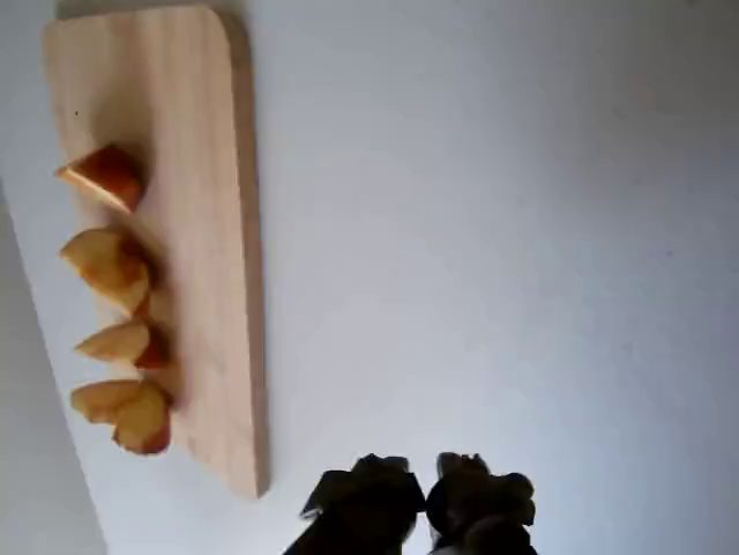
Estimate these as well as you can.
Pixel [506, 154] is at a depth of 0.107 meters.
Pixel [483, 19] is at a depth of 0.100 meters.
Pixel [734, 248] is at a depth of 0.087 meters.
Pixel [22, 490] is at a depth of 0.414 meters.
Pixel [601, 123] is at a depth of 0.094 meters.
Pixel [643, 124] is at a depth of 0.089 meters.
